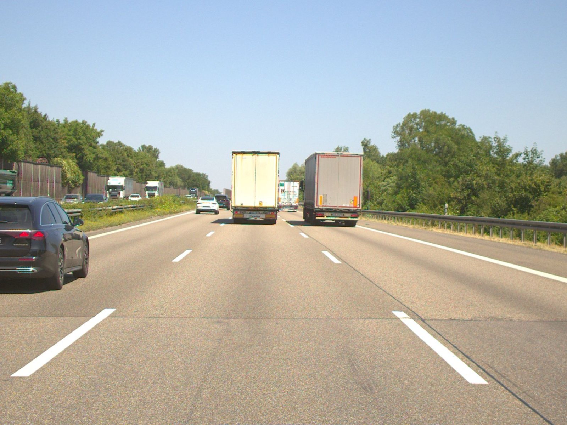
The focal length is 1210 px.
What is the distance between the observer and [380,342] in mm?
12626

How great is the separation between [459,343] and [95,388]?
4.64 meters

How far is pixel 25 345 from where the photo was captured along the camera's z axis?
12.0m

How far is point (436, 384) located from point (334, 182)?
54.7m

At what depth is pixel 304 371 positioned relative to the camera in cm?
1051

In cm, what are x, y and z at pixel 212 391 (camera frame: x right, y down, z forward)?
(-56, 139, 948)

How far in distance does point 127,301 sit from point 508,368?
7211mm

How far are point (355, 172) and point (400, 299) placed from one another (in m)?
47.1

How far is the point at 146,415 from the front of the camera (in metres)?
8.36

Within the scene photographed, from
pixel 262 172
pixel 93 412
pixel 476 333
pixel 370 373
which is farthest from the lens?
pixel 262 172

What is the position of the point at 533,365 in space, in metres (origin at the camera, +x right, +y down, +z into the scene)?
(2.27, 1.38, 11.08)

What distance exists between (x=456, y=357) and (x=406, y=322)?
9.75 ft

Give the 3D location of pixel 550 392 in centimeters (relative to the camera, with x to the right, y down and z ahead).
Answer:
(211, 141, 960)

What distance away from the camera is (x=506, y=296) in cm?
1832

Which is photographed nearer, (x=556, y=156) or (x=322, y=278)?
(x=322, y=278)

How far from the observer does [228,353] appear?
11.6 meters

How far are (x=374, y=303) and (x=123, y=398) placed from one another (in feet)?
27.0

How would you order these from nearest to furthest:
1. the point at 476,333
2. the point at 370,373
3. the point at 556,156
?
the point at 370,373 → the point at 476,333 → the point at 556,156

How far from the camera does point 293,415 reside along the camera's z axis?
8431 millimetres

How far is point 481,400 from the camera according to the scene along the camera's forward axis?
30.2 feet

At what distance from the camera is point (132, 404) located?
8753mm

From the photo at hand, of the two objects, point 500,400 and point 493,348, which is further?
point 493,348

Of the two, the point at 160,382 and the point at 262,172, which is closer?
the point at 160,382
